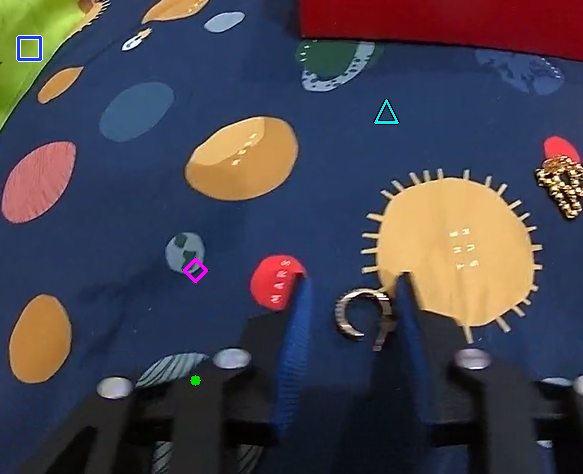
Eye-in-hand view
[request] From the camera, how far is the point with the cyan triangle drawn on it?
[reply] 167 millimetres
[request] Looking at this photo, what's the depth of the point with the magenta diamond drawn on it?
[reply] 138 millimetres
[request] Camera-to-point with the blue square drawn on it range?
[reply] 210 millimetres
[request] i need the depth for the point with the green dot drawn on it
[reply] 78 millimetres
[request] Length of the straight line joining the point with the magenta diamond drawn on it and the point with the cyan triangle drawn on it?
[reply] 106 millimetres
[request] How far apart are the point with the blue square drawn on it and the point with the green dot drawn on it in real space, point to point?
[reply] 262 millimetres
